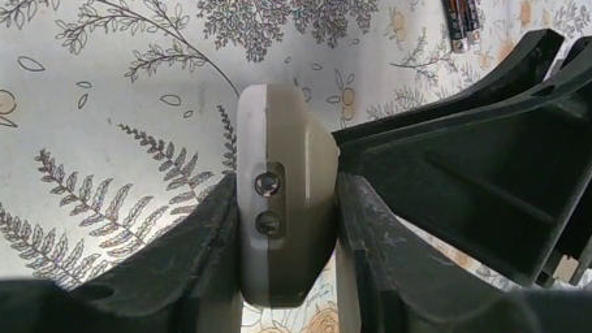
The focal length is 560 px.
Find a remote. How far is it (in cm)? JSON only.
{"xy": [285, 164], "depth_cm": 11.3}
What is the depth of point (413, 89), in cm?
32.7
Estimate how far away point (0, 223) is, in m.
0.165
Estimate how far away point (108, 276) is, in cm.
8.3
